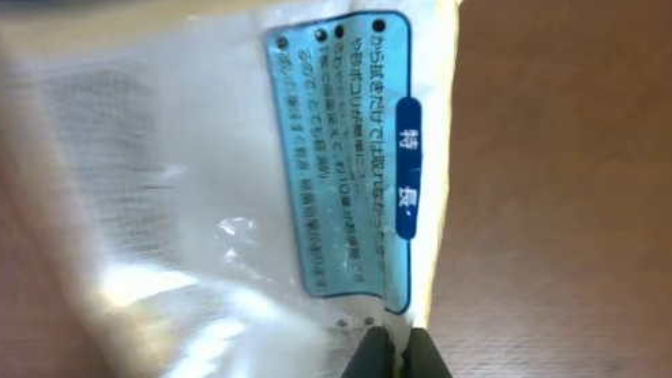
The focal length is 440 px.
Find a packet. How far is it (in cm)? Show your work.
Location: (217, 116)
Edge pixels: (21, 189), (446, 189)
Size in pixels = 446 - 21 = 425 px
Actual size ≈ 15.4 cm
Depth = focal length × actual size / size in pixels = 440 × 15.4 / 425 = 15.9 cm
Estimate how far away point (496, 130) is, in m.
0.20
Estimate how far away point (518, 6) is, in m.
0.20
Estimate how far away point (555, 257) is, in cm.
21.1
